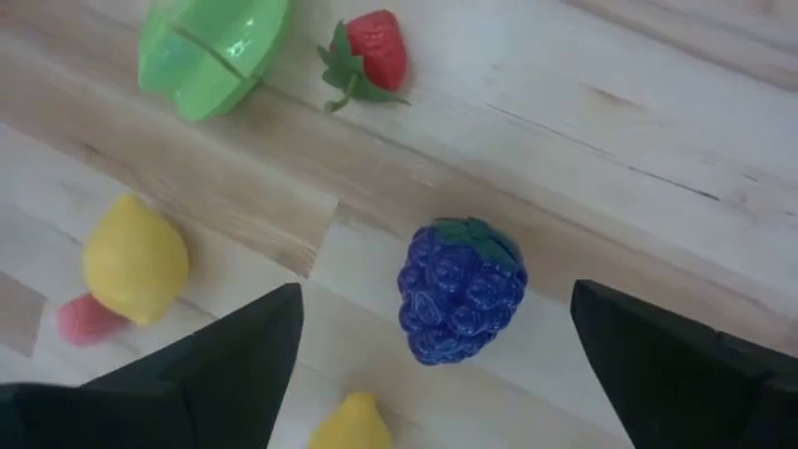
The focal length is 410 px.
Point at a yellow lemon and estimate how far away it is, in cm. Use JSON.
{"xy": [134, 251], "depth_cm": 18.1}
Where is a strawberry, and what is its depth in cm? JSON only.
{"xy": [364, 57], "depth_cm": 15.2}
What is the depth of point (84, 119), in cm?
21.6
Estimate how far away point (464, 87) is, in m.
0.17
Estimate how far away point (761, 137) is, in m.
0.15
